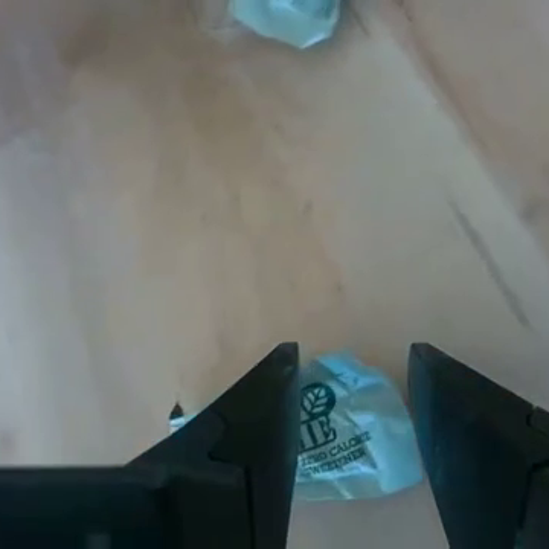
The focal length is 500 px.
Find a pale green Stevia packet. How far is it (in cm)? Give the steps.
Position in the image: (340, 439)
Edge pixels: (358, 360), (358, 499)
Size in the image = 499 - 360 = 139 px
Actual size ~ 2.9 cm
Distance from the camera = focal length * actual size / size in the image = 500 * 2.9 / 139 = 10.4 cm
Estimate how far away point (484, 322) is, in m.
0.11
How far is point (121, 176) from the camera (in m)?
0.14
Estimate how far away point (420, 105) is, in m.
0.12
